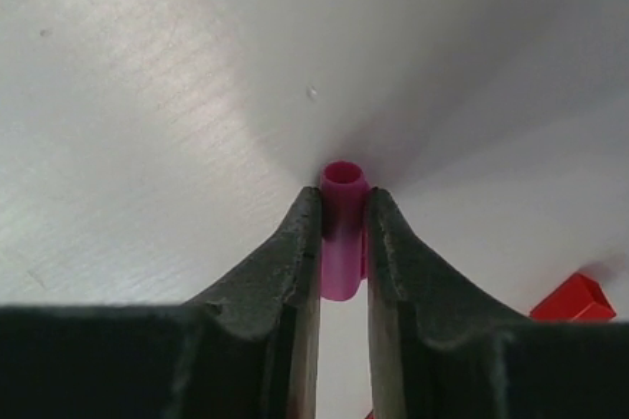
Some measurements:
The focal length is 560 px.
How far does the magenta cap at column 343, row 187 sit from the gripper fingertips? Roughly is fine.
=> About 1 centimetre.
